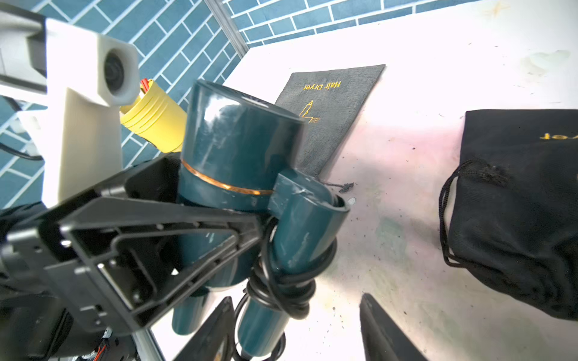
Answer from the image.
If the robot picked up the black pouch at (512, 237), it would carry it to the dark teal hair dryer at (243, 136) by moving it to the left in the frame.
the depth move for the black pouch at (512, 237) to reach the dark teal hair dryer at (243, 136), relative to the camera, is closer
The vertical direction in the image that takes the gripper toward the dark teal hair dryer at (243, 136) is up.
